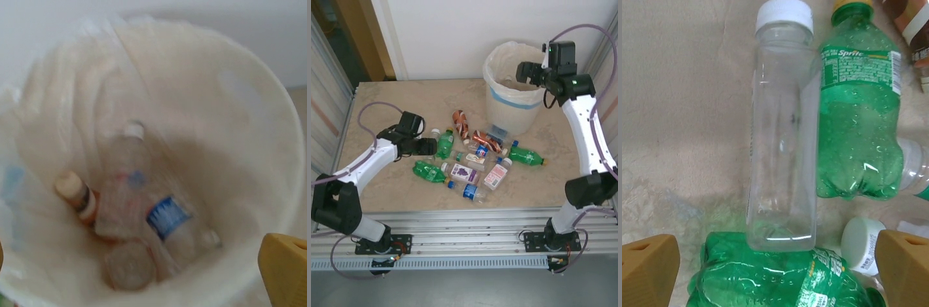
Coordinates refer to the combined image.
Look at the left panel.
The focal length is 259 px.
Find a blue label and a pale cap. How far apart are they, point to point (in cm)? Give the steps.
Blue label: at (165, 216), depth ≈ 35.0 cm
Pale cap: at (76, 191), depth ≈ 34.5 cm
Offset across the image ≈ 12.5 cm
Depth offset = 35.0 - 34.5 = 0.5 cm
Straight-line distance = sqrt(offset across the image^2 + depth offset^2) = sqrt(12.5^2 + 0.5^2) = 12.5 cm
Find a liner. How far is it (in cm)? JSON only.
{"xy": [234, 95], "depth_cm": 25.2}
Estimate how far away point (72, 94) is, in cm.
30.0
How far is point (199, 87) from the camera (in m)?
0.288
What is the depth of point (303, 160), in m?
0.163
